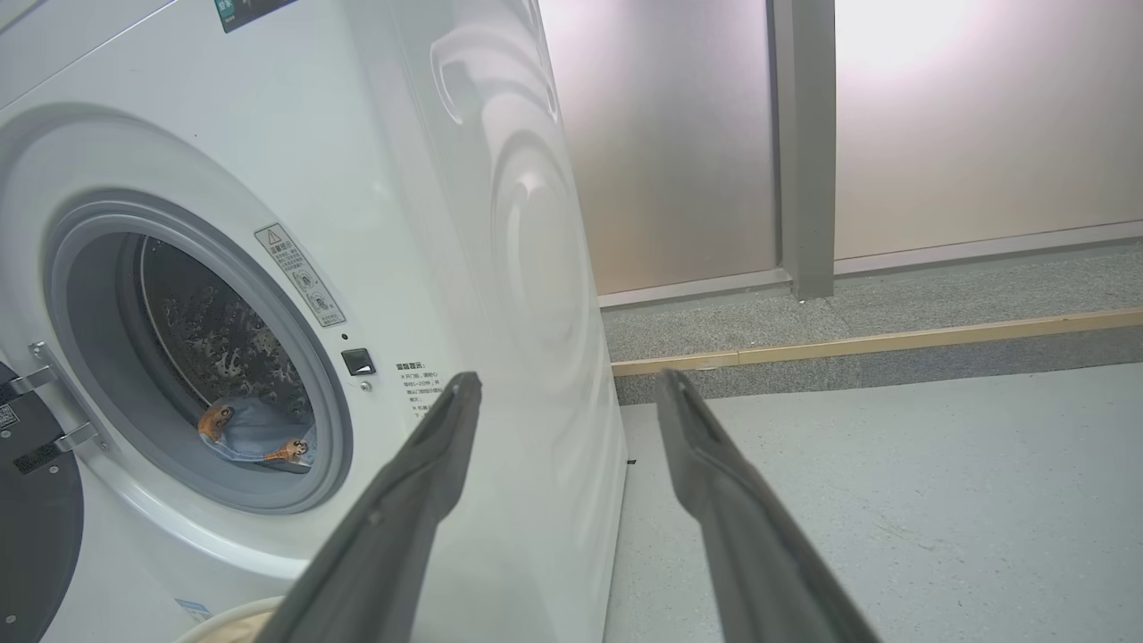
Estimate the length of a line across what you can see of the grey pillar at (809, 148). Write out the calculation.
Actual span: about 12.6 cm
Edge pixels: (777, 149), (835, 148)
Span in pixels = sqrt((835 - 777)^2 + (149 - 148)^2) = 58 px
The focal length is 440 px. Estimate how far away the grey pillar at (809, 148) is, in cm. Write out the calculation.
Distance from the camera = focal length * actual span / span in pixels = 440 * 12.6 / 58 = 95.6 cm
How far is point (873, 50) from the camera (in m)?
0.946
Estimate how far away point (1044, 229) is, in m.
1.022
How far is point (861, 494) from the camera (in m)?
0.691
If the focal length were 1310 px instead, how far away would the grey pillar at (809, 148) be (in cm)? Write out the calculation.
Distance from the camera = focal length * actual span / span in pixels = 1310 * 12.6 / 58 = 284.6 cm
